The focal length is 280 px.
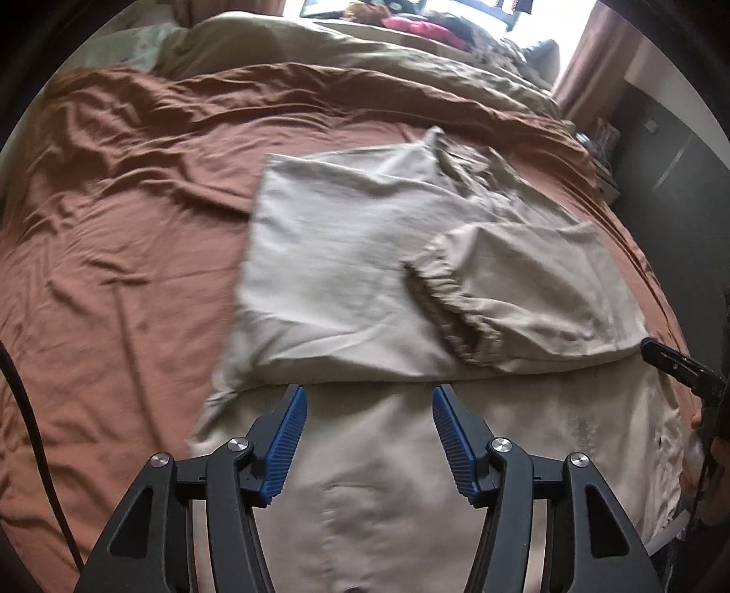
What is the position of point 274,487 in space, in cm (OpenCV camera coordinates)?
(-2.8, 5.2, 6.9)

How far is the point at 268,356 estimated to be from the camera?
17.4cm

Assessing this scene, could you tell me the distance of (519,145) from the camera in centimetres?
53.8

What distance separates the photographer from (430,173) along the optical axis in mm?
340

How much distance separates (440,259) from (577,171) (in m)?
0.693

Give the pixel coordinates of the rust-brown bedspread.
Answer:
(114, 219)

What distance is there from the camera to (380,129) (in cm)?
44.8

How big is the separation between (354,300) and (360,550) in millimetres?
185

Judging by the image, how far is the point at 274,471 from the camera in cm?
7.1

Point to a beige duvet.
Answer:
(365, 59)

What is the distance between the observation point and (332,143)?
0.392 metres

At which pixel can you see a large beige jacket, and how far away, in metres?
(346,255), 0.247 metres

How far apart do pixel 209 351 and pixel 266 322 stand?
55 millimetres

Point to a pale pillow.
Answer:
[132, 49]

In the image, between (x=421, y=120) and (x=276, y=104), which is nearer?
(x=276, y=104)

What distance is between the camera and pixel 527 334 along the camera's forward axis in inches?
8.38

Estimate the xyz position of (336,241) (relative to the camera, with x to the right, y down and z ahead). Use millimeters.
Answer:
(-28, -68, 256)

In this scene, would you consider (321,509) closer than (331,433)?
Yes

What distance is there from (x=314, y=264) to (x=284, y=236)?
44mm

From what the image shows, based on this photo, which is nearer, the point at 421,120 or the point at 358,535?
the point at 358,535

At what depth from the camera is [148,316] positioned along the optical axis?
18.8 cm
